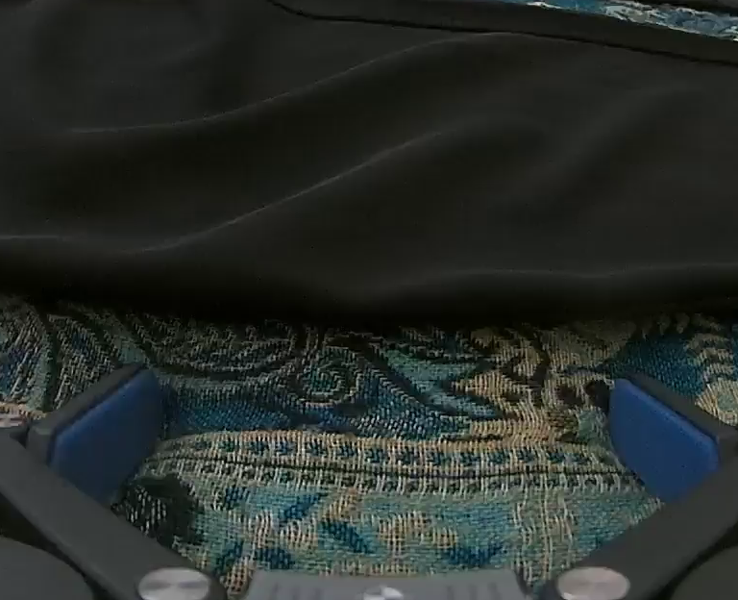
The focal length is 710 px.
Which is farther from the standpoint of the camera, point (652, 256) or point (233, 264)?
point (652, 256)

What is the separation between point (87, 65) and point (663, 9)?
328 millimetres

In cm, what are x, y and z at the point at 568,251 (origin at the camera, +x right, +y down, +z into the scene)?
(5.4, -1.3, 19.1)

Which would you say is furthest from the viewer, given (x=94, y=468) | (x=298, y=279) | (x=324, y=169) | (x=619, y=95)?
(x=619, y=95)

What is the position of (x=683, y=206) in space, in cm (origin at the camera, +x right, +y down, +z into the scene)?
(10.0, -2.8, 21.4)

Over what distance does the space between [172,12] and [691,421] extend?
280 millimetres

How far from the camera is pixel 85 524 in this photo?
0.068m

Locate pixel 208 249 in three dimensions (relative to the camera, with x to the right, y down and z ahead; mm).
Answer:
(-39, -12, 171)

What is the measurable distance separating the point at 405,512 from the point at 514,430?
0.032 meters

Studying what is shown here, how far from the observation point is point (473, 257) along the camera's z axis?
183 mm

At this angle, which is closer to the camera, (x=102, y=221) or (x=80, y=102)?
(x=102, y=221)

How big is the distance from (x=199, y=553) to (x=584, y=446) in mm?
82

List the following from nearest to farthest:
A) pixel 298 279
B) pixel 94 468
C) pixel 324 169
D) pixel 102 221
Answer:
pixel 94 468 → pixel 298 279 → pixel 102 221 → pixel 324 169

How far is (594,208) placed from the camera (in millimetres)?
208

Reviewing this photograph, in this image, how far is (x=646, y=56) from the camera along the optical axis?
31.1 cm

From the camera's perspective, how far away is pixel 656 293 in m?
0.171

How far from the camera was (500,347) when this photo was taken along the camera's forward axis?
168 millimetres

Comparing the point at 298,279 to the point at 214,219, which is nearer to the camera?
the point at 298,279

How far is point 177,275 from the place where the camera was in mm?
166

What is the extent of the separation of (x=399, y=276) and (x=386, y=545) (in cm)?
6.9

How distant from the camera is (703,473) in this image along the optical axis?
9.3 centimetres

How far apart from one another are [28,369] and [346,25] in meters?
0.216

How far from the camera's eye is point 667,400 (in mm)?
117
